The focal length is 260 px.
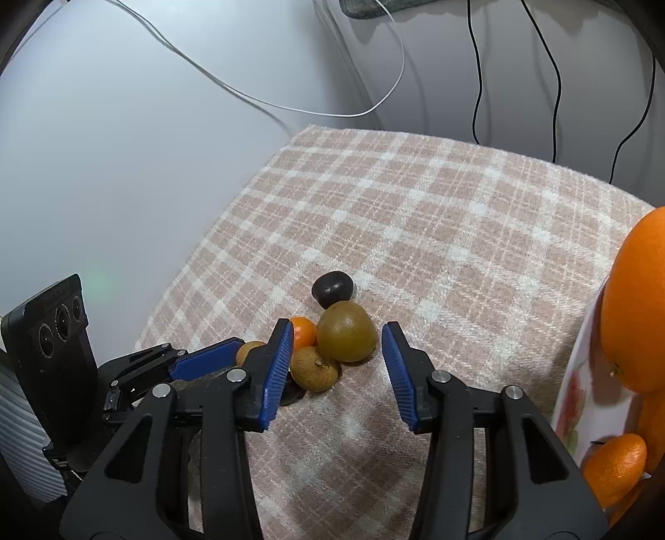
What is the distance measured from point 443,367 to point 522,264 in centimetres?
7.6

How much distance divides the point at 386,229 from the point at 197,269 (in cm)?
20.3

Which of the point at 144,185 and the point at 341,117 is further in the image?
the point at 341,117

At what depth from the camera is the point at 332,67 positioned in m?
0.332

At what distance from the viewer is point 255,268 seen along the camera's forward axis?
0.212m

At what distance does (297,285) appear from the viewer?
182 millimetres

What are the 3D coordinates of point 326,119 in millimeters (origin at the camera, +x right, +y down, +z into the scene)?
(-13, -232, 367)

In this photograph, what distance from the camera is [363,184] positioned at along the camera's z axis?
21.0cm

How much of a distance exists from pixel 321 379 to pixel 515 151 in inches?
16.69

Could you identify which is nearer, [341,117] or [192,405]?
[192,405]

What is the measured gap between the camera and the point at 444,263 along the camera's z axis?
0.473 ft

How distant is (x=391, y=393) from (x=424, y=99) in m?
0.422

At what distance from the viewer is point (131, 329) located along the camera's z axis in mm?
244

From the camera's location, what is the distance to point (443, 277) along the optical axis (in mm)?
140

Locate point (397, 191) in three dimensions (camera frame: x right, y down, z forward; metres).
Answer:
(0.049, -0.056, 0.190)

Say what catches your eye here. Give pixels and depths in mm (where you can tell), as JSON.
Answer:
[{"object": "white dish", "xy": [582, 394]}, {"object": "olive-yellow fruit", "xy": [347, 337], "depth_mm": 124}]

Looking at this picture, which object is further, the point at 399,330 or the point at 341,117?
the point at 341,117

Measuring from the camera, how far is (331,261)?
0.182 m
